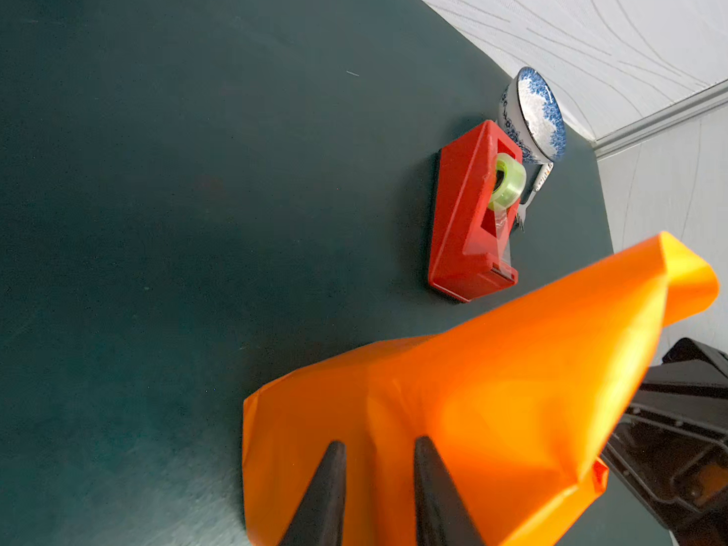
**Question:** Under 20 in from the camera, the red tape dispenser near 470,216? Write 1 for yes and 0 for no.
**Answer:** 1

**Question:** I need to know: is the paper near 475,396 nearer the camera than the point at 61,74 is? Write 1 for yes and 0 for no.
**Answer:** 1

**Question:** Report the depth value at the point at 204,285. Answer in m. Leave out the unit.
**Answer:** 0.209

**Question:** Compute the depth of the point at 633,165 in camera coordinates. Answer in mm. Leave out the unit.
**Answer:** 652

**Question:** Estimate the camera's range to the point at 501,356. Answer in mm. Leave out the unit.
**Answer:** 94

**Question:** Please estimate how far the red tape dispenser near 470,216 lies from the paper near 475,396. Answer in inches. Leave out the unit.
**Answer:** 9.0

